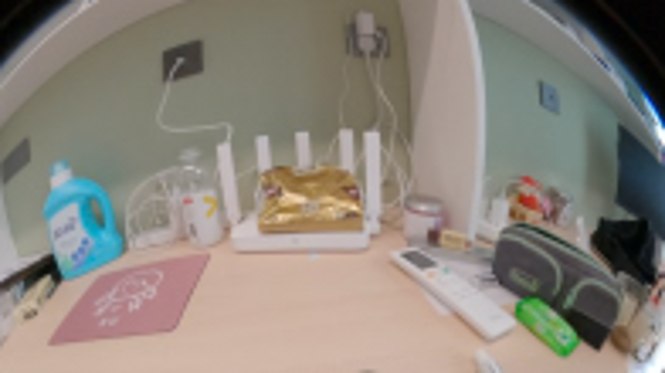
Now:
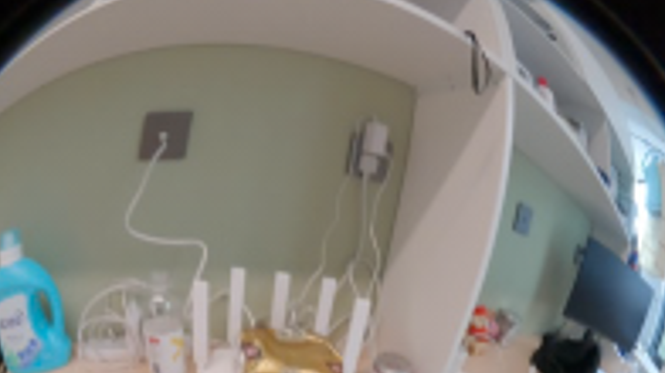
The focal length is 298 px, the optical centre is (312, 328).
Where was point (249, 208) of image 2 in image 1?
[267, 93]
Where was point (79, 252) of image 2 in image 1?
[125, 163]
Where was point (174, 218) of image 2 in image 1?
[203, 115]
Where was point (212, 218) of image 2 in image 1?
[235, 107]
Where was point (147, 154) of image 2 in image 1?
[167, 74]
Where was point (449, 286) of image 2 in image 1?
[460, 118]
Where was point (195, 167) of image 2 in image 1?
[213, 74]
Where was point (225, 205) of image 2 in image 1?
[245, 95]
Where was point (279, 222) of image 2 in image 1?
[297, 99]
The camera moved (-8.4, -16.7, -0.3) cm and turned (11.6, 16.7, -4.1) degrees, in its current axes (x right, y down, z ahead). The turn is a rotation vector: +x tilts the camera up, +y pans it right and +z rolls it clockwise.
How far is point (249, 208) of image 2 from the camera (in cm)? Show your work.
Match in image 1: (267, 93)
Lens distortion: too large to triangulate
Depth ≈ 49.1 cm
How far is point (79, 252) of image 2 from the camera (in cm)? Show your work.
Match in image 1: (125, 163)
Lens distortion: too large to triangulate
Depth ≈ 41.8 cm
